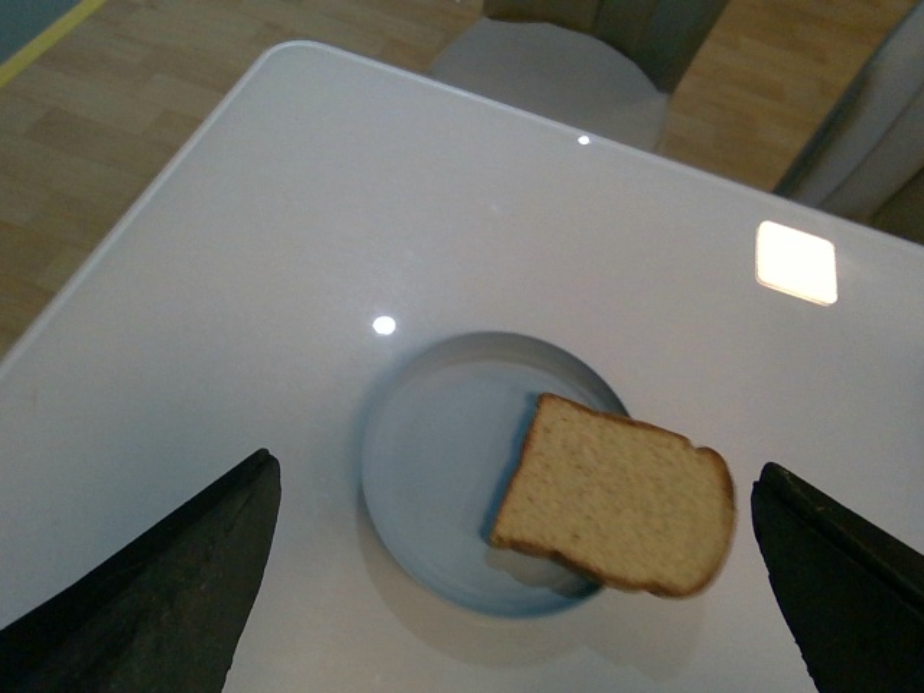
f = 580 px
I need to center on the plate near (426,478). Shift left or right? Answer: Left
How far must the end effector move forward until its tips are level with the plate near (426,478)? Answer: Roughly 0.226 m
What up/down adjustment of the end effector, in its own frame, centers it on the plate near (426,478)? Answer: Down by 0.205 m
